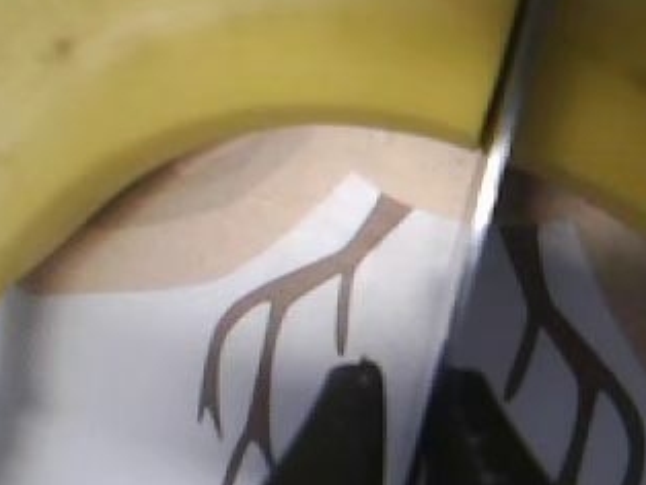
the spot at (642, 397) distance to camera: 15 centimeters.
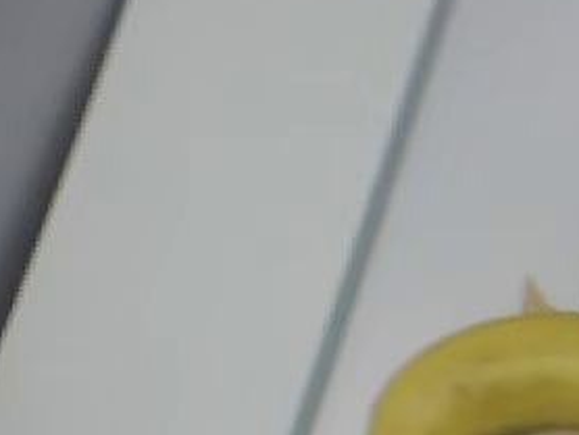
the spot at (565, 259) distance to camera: 35 centimeters.
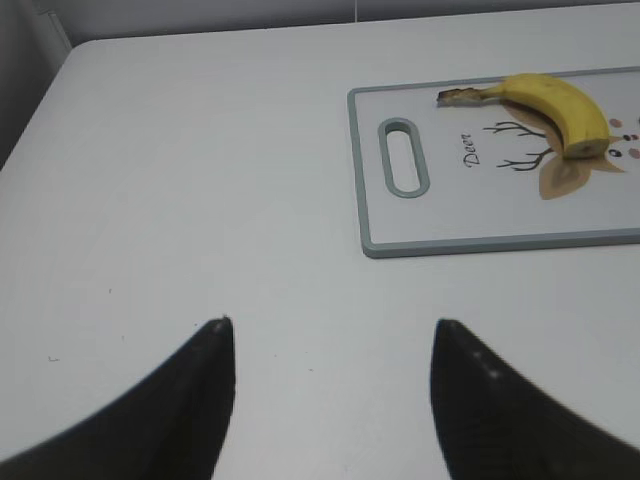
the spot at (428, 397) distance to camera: 33 centimeters.
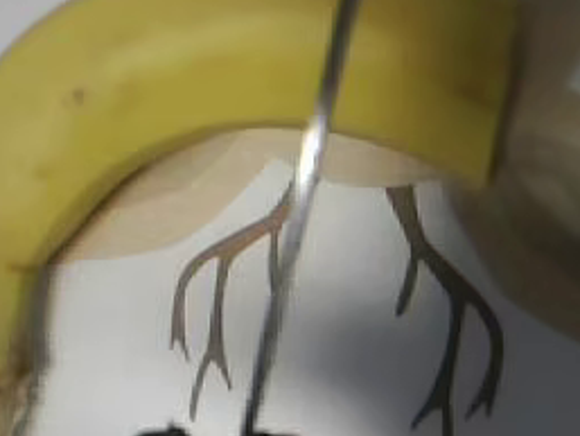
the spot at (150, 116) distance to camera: 21 centimeters.
